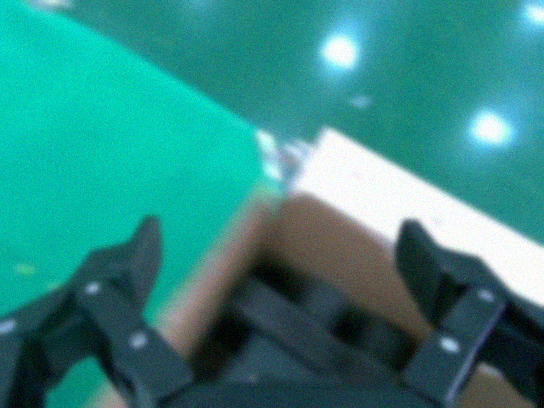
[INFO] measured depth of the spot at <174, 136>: 52.9 cm
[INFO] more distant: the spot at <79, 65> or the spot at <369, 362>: the spot at <79, 65>
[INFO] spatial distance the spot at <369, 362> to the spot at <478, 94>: 43.8 cm
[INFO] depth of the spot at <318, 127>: 54.4 cm
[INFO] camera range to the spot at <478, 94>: 57.0 cm
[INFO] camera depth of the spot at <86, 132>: 52.5 cm
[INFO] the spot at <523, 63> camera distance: 59.0 cm
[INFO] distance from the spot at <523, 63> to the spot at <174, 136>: 54.8 cm
